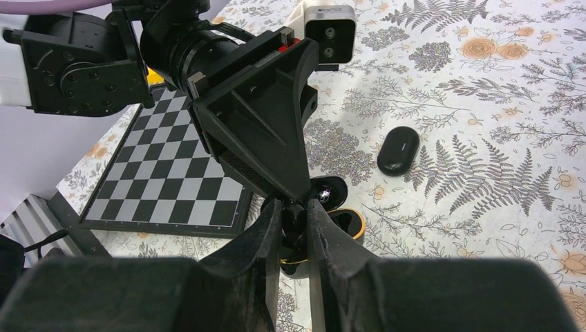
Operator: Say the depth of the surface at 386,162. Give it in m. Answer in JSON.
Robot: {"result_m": 0.346}
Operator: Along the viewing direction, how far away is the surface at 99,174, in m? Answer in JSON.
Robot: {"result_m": 0.572}
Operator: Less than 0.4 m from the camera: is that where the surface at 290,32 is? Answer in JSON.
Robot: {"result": true}
